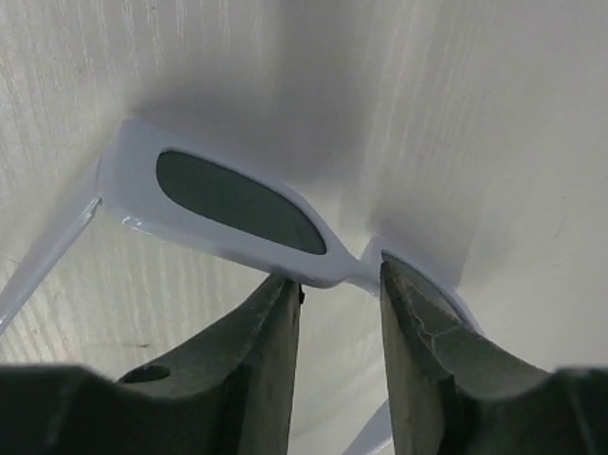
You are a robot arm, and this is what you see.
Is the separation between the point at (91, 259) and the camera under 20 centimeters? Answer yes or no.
yes
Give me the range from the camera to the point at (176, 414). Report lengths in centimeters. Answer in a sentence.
The camera sees the point at (176, 414) at a depth of 4.7 centimeters.
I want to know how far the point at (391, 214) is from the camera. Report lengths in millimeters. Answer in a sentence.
The point at (391, 214) is at a depth of 183 millimeters.
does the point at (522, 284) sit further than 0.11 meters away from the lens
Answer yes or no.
yes
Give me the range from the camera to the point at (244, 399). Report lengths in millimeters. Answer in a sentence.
In camera coordinates, the point at (244, 399) has a depth of 68 millimeters.
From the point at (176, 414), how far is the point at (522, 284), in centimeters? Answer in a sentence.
The point at (176, 414) and the point at (522, 284) are 20.3 centimeters apart.
